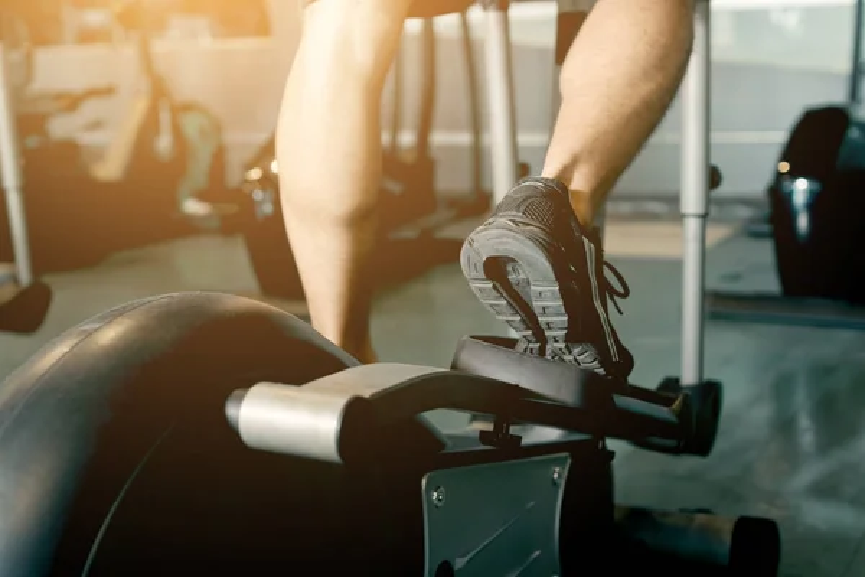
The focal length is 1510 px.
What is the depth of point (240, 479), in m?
1.305
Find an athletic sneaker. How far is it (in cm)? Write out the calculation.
Location: (548, 279)
Edge pixels: (500, 202), (620, 378)
Size in pixels = √((620 − 500)² + (378 − 202)²) = 213 px
Real size ≈ 21.6 cm
Distance from the camera = focal length × real size / size in pixels = 1510 × 21.6 / 213 = 153.1 cm
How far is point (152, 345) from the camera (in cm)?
129.0
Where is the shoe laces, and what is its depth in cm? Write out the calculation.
Location: (613, 287)
Edge pixels: (607, 261), (623, 315)
Size in pixels = √((623 − 607)² + (315 − 261)²) = 56 px
Real size ≈ 6.0 cm
Distance from the camera = focal length × real size / size in pixels = 1510 × 6.0 / 56 = 161.8 cm
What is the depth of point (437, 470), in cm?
142.4
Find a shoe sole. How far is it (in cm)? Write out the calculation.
Location: (524, 290)
Edge pixels: (477, 230), (591, 370)
Size in pixels = √((591 − 477)² + (370 − 230)²) = 181 px
Real size ≈ 18.3 cm
Distance from the camera = focal length × real size / size in pixels = 1510 × 18.3 / 181 = 152.7 cm
